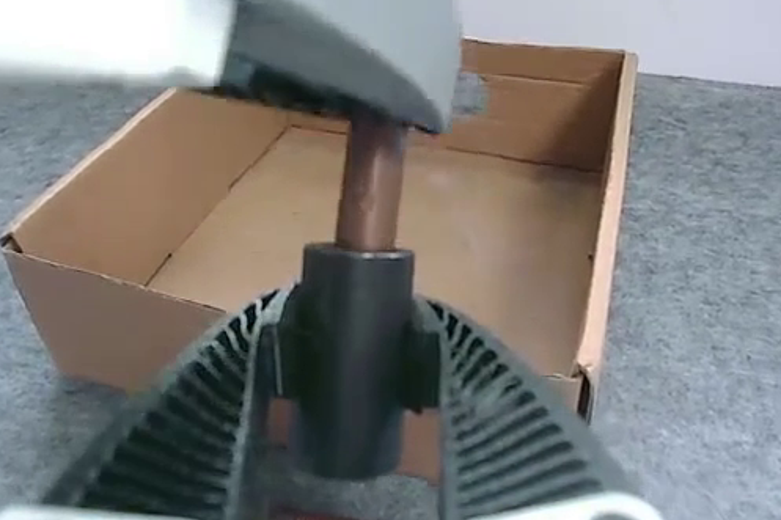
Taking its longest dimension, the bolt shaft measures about 1 inch.
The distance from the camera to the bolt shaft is 5 inches.
